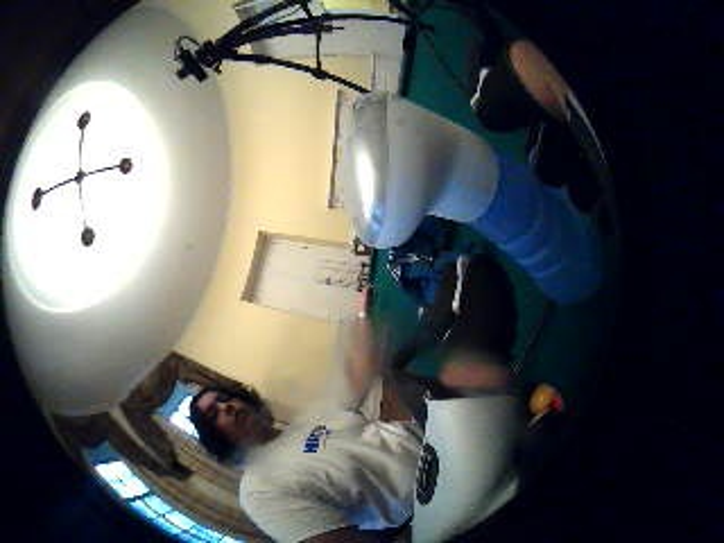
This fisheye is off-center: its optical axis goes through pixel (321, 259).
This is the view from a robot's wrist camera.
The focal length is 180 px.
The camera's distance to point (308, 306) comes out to 2.9 m.
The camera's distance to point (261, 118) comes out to 2.6 m.
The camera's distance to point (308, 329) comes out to 2.7 m.
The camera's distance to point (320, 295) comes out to 2.9 m.
